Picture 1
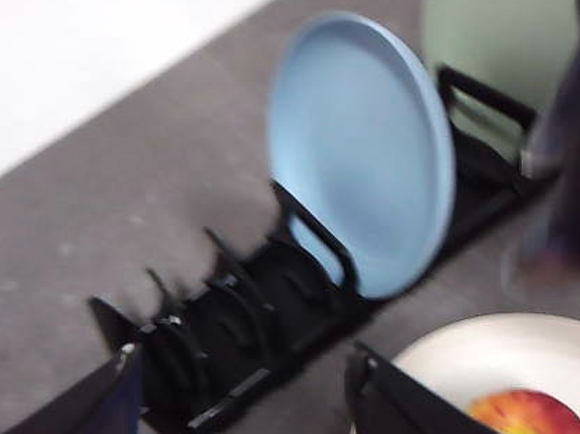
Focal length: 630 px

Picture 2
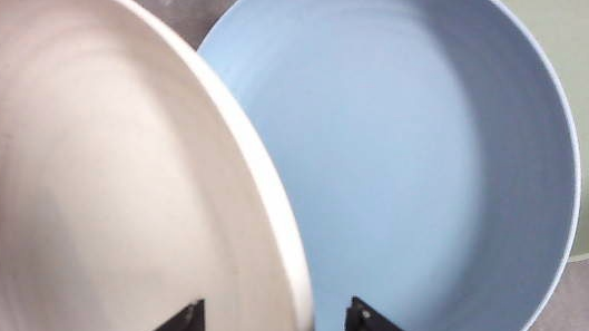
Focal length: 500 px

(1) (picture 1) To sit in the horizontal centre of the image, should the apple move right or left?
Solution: left
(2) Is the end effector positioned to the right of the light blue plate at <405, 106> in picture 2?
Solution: No.
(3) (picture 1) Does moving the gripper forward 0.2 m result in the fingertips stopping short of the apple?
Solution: No.
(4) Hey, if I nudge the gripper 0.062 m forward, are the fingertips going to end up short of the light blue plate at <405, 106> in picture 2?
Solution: Yes.
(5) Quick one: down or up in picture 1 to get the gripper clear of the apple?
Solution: up
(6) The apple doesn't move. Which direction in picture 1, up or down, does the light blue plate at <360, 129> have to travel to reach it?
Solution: down
